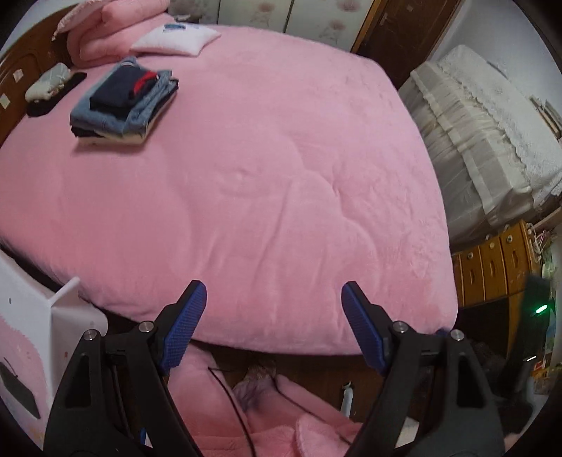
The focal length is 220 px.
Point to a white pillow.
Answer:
(176, 40)

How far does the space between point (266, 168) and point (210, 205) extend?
0.186 metres

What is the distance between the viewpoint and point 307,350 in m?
0.413

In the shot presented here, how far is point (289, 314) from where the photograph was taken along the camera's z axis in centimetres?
43.5

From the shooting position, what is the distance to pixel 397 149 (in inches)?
29.71

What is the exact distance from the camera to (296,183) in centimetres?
58.0

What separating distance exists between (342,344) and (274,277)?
0.735 ft

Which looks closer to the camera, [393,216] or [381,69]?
[393,216]

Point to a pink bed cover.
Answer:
(263, 176)

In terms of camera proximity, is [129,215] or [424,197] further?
[424,197]

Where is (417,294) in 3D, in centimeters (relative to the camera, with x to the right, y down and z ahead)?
(40.3, 19.3, 50.5)

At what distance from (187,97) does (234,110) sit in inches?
8.59

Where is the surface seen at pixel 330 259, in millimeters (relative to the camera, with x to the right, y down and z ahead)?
(127, 79, 504)

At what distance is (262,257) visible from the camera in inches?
18.77

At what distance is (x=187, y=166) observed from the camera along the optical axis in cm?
53.9

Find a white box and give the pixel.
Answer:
(53, 316)

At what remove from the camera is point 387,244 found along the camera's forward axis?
550 millimetres

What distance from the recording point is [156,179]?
508mm

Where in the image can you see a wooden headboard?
(18, 81)

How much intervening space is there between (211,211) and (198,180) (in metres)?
0.100
